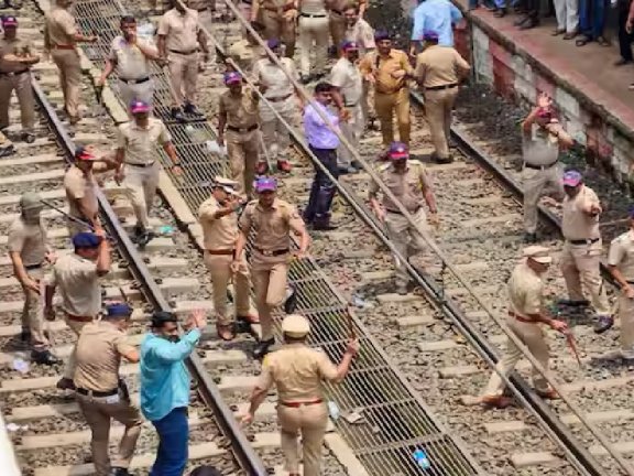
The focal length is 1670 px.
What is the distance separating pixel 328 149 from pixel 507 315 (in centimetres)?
329

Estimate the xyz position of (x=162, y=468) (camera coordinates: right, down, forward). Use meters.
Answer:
(-1.17, 1.74, 12.64)

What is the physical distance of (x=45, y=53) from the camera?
21.1m

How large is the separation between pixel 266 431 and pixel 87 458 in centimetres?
152

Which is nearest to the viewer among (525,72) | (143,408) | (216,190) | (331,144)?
(143,408)

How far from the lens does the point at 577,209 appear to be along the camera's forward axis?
15694 millimetres

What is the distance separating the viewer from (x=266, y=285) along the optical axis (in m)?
15.0

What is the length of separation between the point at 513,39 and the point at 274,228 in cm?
771

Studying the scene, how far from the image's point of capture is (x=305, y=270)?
56.1 feet

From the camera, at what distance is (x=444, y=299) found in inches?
643

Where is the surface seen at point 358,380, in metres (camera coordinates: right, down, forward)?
(0.38, 1.30, 15.29)

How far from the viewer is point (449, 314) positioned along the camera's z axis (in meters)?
16.1

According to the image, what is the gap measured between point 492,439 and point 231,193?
320 cm

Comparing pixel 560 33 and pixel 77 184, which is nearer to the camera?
pixel 77 184

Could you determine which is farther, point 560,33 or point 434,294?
point 560,33

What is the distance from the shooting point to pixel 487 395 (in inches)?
576

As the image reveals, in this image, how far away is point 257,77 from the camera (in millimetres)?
18815

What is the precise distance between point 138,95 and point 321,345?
15.5 ft

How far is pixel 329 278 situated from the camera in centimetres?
1692

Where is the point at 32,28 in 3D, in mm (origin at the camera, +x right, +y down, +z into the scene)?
(-3881, -2861, 22930)

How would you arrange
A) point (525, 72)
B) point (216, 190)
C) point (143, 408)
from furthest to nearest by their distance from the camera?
point (525, 72), point (216, 190), point (143, 408)

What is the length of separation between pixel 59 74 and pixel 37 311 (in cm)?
571

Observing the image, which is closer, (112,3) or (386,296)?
(386,296)
